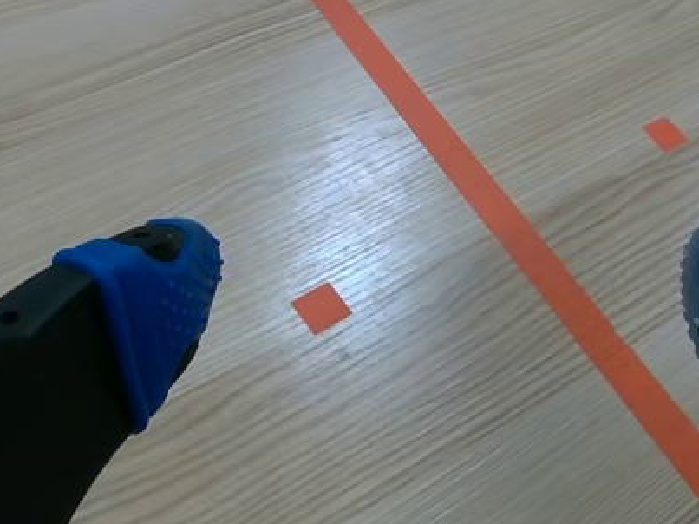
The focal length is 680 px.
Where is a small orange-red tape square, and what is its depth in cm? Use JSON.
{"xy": [320, 304], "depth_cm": 30.8}
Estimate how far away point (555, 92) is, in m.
0.390
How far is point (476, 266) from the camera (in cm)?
32.4
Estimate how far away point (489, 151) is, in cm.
36.3
